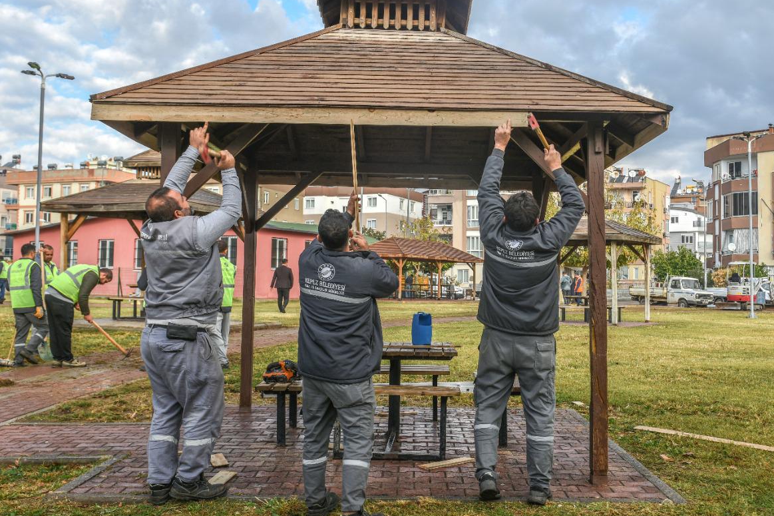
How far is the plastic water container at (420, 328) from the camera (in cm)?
671.1
